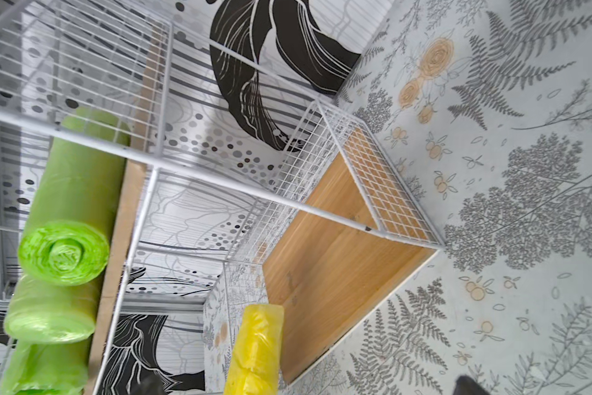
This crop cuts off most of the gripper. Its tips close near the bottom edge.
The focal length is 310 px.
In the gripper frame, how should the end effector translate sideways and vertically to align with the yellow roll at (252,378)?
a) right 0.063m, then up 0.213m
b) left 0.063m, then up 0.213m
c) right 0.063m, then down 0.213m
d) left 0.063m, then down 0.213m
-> d)
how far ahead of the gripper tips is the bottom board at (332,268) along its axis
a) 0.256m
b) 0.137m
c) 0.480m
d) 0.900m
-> a)
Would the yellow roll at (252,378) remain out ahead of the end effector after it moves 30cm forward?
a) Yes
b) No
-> b)
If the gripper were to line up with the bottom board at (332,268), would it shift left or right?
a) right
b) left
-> a)
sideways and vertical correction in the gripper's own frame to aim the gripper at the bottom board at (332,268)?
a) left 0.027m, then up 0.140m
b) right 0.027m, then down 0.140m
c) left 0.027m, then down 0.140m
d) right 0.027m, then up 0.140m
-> b)
